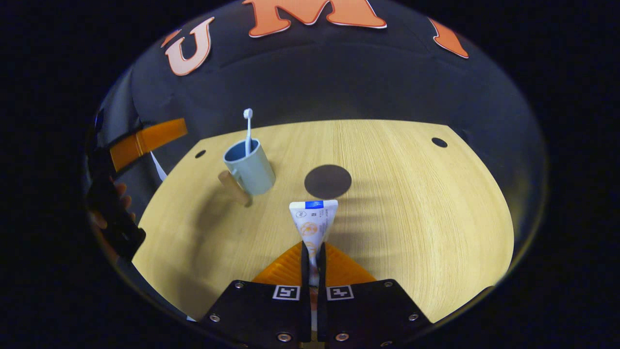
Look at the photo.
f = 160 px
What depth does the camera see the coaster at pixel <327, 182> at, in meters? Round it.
About 0.32 m from the camera.
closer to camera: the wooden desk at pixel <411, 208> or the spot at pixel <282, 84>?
The wooden desk at pixel <411, 208> is nearer the lens.
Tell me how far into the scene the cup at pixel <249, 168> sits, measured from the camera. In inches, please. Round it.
11 in, roughly.
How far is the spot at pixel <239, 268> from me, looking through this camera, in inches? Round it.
Its depth is about 8 in.
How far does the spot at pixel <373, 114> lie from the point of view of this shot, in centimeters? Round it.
Its depth is about 47 cm.
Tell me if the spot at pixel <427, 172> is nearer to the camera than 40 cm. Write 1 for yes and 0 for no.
1
